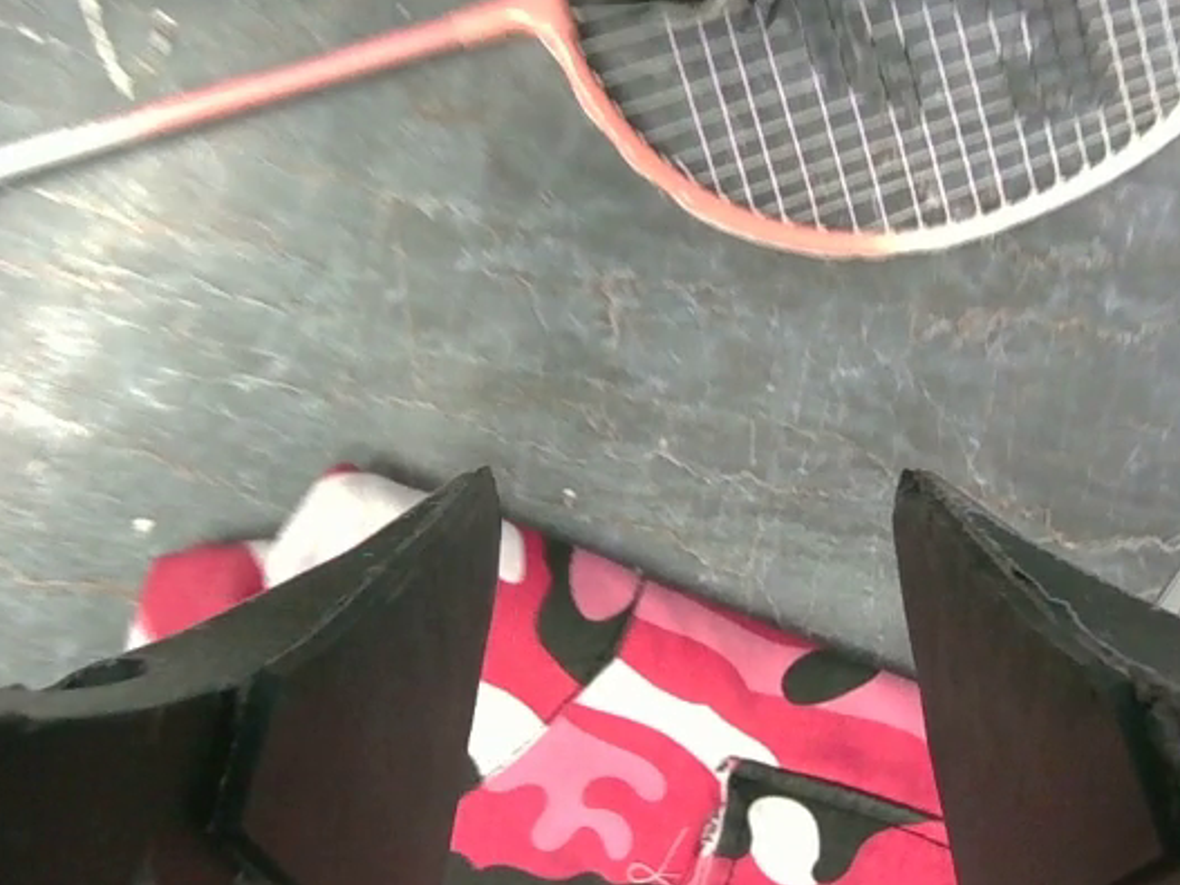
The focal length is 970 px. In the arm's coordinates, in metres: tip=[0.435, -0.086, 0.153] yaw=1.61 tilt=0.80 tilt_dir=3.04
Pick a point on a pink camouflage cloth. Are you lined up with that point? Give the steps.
Pink camouflage cloth: pixel (701, 780)
Where the gripper would land, going straight down: (634, 393)
Error right in the picture ≈ 0.018 m
Error up in the picture ≈ -0.113 m
Picture right, in the arm's axes = (cos(yaw), sin(yaw)) = (cos(1.61), sin(1.61)) = (-0.039, 0.999)
Picture up, in the arm's axes = (-sin(yaw), cos(yaw)) = (-0.999, -0.039)
Move = error right × picture right + error up × picture up = 0.018 × (-0.039, 0.999) + (-0.113) × (-0.999, -0.039) = (0.112, 0.022) m
Target = tip + move = (0.435, -0.086) + (0.112, 0.022) = (0.547, -0.064) m
Distance to move = √(0.112² + 0.022²) = 0.114 m
Lined up (within 0.02 m)? 0.114 ≥ 0.02, so no
